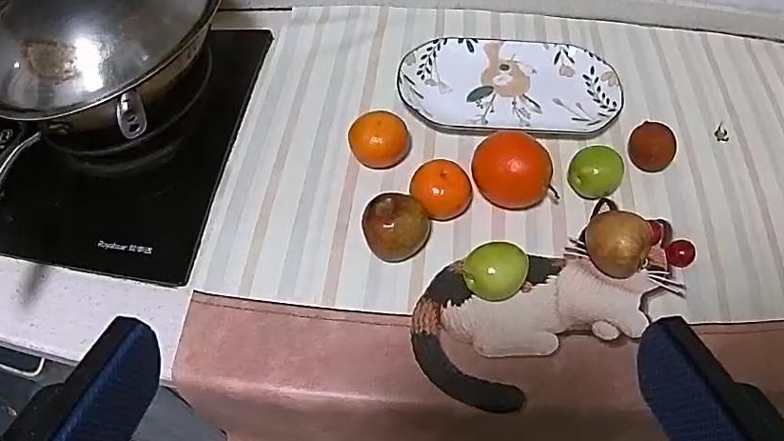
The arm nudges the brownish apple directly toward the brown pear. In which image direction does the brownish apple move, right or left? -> right
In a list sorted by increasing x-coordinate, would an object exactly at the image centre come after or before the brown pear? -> before
